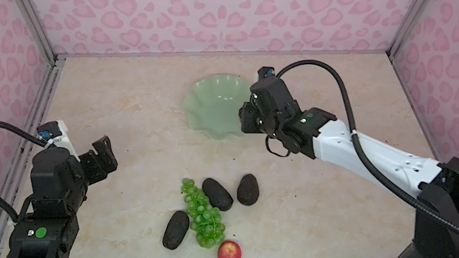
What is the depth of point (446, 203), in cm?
44.2
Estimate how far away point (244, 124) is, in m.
0.781
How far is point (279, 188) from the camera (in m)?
0.931
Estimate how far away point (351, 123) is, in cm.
58.2
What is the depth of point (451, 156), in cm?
100.6
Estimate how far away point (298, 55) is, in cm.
124.0
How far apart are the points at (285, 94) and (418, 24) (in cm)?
73.2
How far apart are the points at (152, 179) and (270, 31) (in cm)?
61.6
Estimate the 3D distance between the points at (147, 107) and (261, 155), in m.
0.369
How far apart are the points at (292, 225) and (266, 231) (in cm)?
6.7
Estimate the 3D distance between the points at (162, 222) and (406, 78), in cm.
92.9
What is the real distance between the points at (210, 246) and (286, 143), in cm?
33.7
